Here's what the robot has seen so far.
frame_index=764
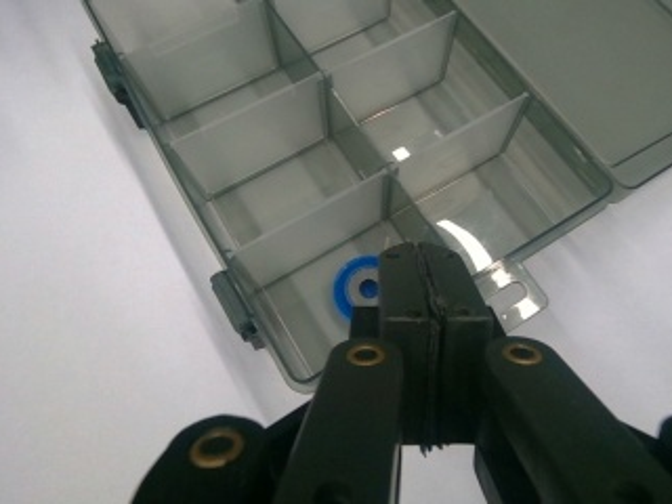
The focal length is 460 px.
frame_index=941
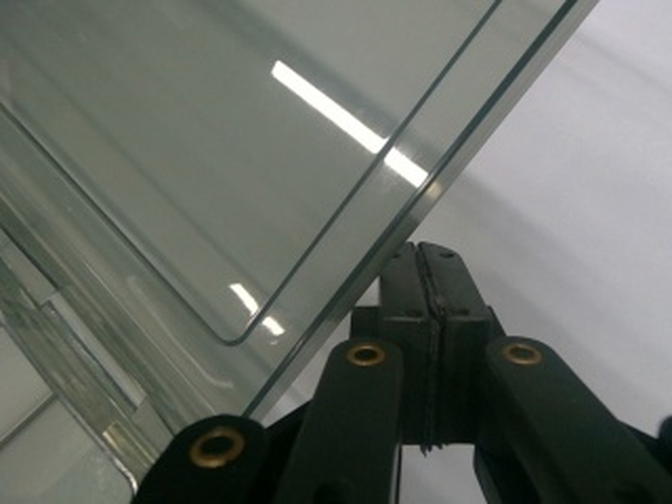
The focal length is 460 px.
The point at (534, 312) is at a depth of 4.8 inches.
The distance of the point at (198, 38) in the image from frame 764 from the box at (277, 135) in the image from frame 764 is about 2.0 inches.
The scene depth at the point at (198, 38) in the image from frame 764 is 7.6 inches.
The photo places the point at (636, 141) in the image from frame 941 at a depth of 5.3 inches.
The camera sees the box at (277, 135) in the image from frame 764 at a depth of 7.6 inches.
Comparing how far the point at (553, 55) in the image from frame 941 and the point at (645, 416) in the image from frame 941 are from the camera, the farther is the point at (553, 55) in the image from frame 941.
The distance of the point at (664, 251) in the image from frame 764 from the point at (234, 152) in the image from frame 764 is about 7.4 inches.
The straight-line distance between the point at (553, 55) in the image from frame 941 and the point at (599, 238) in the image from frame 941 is 2.6 inches.
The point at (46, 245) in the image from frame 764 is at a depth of 8.1 inches.
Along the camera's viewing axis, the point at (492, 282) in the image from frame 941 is 5.0 inches out.
